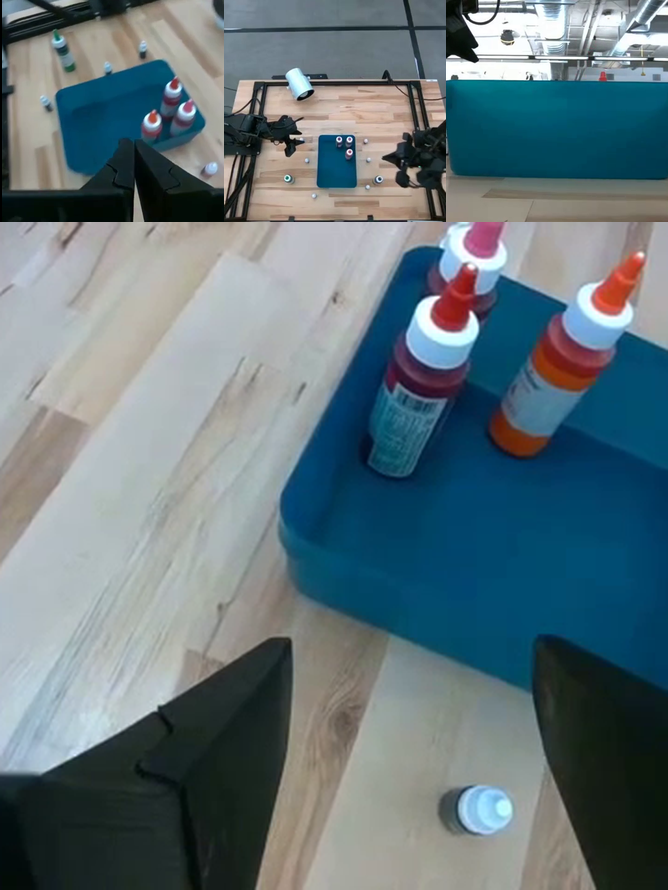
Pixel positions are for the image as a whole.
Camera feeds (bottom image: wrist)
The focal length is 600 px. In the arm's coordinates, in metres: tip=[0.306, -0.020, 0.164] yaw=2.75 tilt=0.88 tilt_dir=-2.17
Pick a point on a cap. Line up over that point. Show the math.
Cap: at (479, 810)
Where the gripper would land: (295, 794)
Error right in the picture ≈ 0.065 m
Error up in the picture ≈ -0.009 m
Picture right, in the arm's axes = (cos(yaw), sin(yaw)) = (cos(2.75), sin(2.75)) = (-0.924, 0.382)
Picture up, in the arm's axes = (-sin(yaw), cos(yaw)) = (-0.382, -0.924)
Move = error right * picture right + error up * picture up = 0.065 * (-0.924, 0.382) + (-0.009) * (-0.382, -0.924) = (-0.057, 0.033) m
New position = tip + move = (0.306, -0.020) + (-0.057, 0.033) = (0.249, 0.013) m
Distance to move = sqrt((-0.057)^2 + 0.033^2) = 0.066 m
Lined up to begin with (within 0.02 m)? 0.066 >= 0.02, so no
